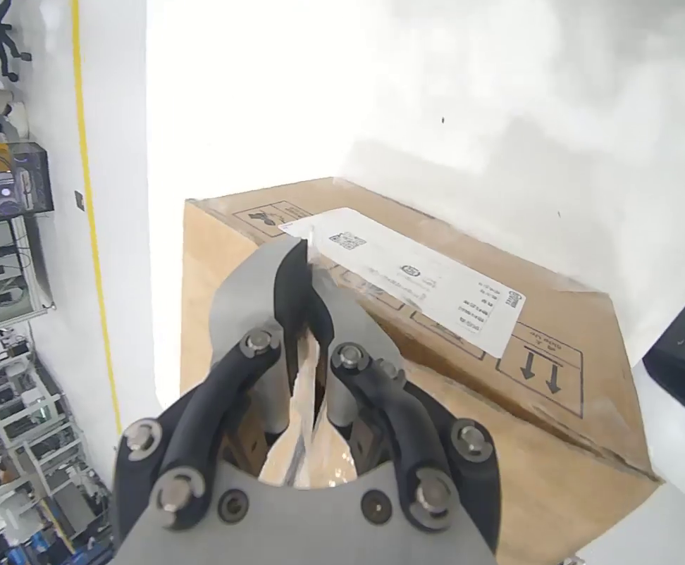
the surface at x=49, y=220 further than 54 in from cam yes
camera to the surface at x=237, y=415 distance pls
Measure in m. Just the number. 0.081
